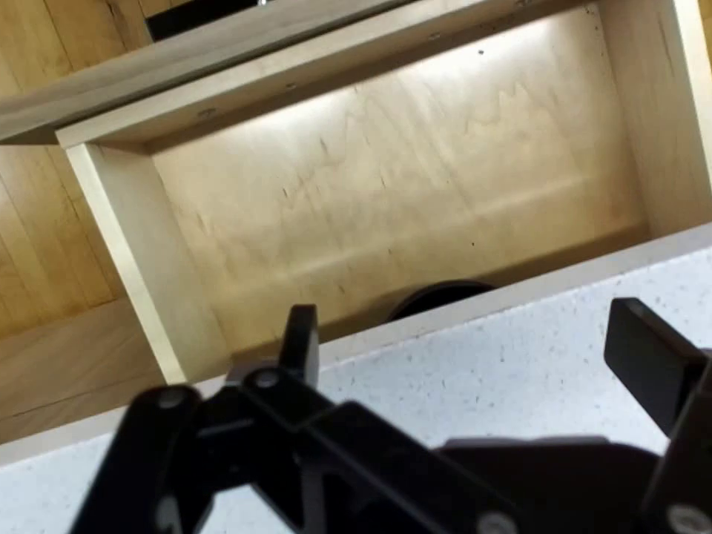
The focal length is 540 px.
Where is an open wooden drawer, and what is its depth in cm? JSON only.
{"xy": [401, 170], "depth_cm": 40.8}
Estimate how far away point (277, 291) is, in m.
0.43
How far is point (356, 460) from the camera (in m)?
0.09
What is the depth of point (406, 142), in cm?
40.4
